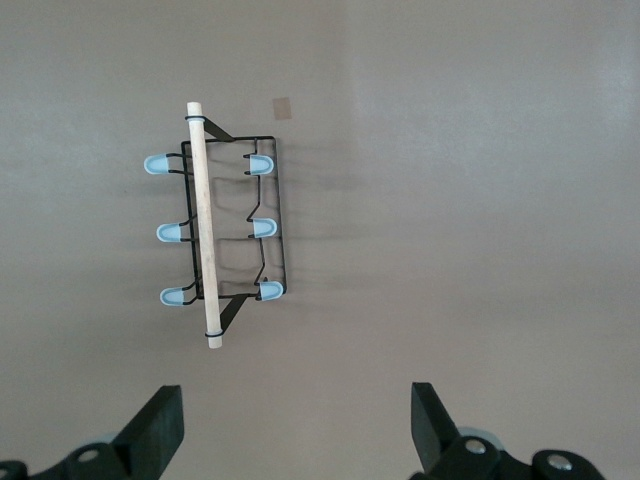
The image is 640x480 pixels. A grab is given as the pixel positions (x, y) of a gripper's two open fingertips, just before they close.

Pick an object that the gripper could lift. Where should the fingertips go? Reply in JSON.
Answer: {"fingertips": [[248, 226], [287, 224]]}

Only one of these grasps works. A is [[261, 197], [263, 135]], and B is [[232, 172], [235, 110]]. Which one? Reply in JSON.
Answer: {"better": "A", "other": "slips"}

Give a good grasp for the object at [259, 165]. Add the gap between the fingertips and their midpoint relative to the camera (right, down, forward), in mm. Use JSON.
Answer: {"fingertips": [[258, 146], [264, 185]], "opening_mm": 43, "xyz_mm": [-69, -88, 437]}

